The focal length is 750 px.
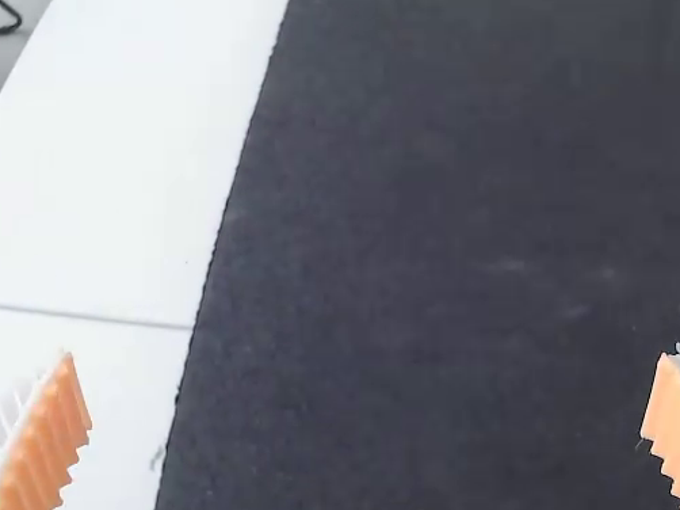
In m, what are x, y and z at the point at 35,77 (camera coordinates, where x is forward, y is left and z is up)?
(0.617, 0.282, 0.161)

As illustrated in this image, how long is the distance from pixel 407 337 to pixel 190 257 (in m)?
0.160

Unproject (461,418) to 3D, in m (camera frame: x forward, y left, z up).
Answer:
(0.389, -0.064, -0.087)

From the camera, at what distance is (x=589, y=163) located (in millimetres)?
466

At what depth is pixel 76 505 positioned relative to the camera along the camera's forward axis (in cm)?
39.9

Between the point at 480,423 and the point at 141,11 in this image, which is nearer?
the point at 480,423

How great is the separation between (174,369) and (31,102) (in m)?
0.309

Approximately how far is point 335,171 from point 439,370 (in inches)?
6.08

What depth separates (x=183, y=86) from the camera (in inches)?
22.58

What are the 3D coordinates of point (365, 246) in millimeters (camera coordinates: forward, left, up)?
(454, -15, 5)

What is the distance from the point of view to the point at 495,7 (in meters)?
0.557

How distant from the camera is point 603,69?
509 mm

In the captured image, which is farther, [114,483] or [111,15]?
[111,15]

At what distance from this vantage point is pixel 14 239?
0.517 meters

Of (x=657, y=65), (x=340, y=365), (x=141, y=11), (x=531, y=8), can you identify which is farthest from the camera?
(x=141, y=11)

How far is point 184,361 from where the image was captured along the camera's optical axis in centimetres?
42.9

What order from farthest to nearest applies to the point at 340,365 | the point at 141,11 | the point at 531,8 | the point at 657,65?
the point at 141,11 > the point at 531,8 > the point at 657,65 > the point at 340,365

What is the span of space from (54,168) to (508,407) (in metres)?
0.386

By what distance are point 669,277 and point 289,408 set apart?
23.8 centimetres

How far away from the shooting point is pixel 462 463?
376 mm

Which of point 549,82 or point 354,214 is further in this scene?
point 549,82

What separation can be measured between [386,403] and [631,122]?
0.260 metres

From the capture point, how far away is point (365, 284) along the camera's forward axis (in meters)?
0.440
